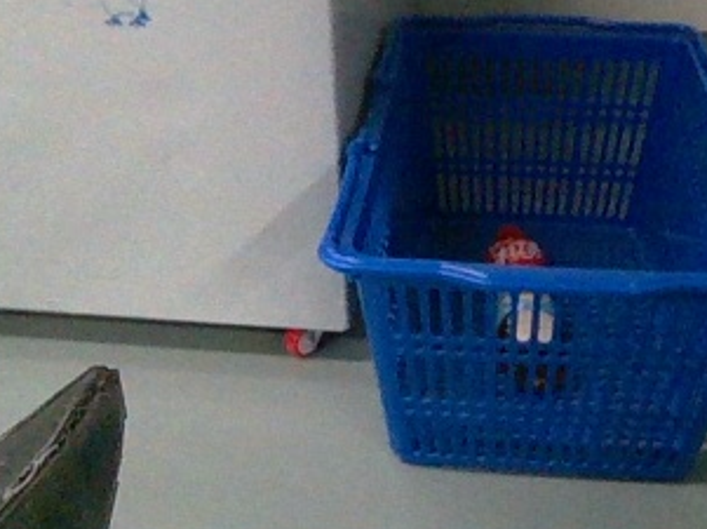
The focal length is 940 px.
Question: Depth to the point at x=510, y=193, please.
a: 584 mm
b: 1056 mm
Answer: b

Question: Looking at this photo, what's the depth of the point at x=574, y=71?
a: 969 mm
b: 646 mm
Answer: a

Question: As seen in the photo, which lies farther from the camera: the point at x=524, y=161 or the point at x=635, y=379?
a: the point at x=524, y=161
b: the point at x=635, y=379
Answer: a

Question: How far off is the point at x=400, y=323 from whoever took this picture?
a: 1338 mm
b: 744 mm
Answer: b

